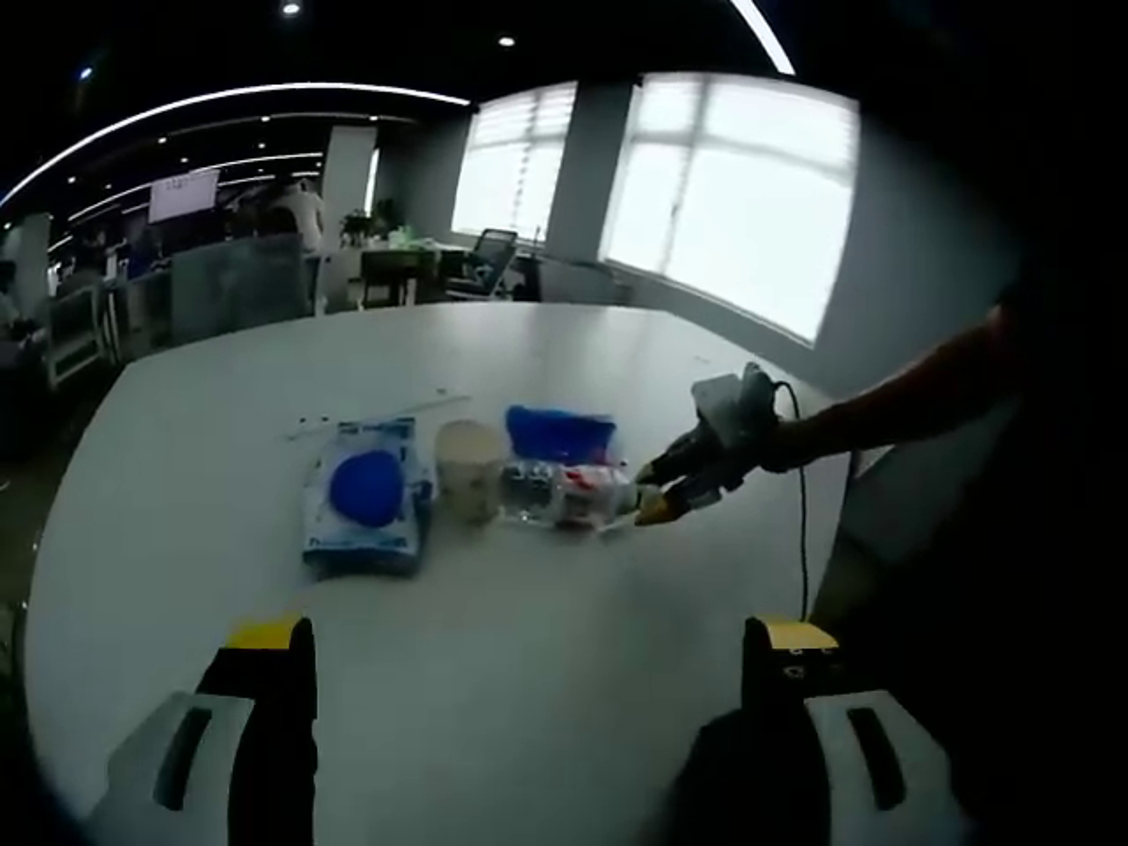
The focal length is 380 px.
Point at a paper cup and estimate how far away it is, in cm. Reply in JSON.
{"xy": [471, 450], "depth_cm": 34.7}
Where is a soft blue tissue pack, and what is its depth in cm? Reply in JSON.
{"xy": [339, 541], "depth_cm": 29.4}
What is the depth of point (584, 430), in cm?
44.2
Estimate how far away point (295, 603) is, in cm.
25.0
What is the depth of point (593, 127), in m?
2.153
